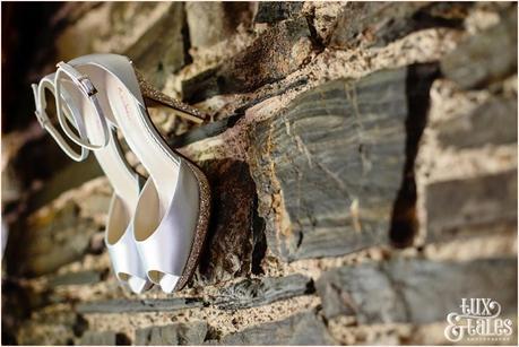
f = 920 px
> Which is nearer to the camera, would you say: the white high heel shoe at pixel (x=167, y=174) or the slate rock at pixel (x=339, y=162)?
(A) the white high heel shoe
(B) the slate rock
(B) the slate rock
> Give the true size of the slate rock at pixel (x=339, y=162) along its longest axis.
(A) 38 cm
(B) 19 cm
(B) 19 cm
